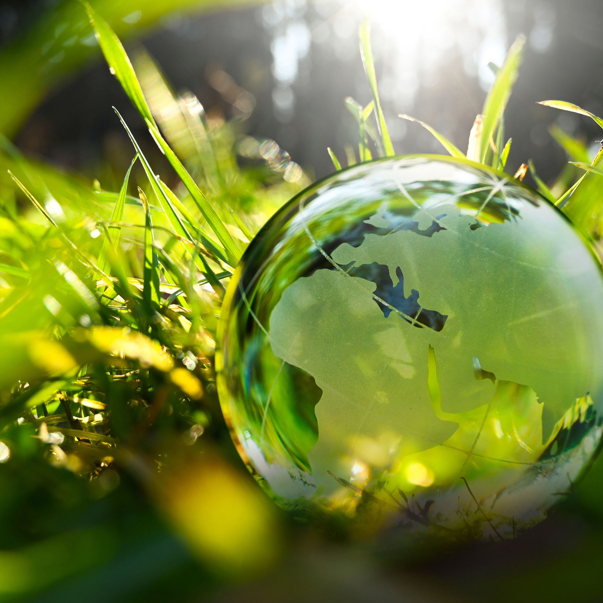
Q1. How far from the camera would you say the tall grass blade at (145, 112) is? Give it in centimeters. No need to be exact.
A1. Roughly 11 cm

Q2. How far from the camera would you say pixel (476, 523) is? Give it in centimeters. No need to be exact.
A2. Roughly 8 cm

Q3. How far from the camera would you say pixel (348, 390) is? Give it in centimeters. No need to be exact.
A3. Roughly 8 cm

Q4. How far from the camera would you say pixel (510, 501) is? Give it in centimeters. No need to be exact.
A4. Roughly 8 cm

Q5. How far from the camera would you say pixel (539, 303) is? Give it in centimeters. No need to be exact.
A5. Roughly 8 cm

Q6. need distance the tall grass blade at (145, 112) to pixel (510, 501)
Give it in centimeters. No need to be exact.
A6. Roughly 8 cm

